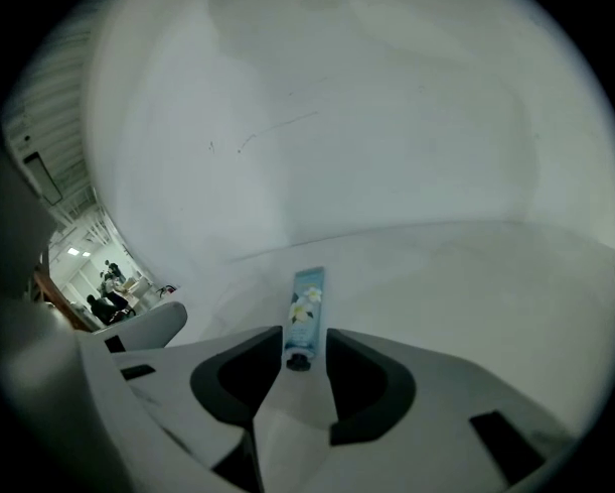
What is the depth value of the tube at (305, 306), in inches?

4.9 inches.

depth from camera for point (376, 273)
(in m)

0.141 meters.

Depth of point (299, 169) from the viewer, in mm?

194 millimeters.

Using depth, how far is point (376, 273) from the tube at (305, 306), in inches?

3.0 inches.

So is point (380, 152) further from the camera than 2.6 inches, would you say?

Yes.

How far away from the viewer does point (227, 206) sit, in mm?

277 millimeters.

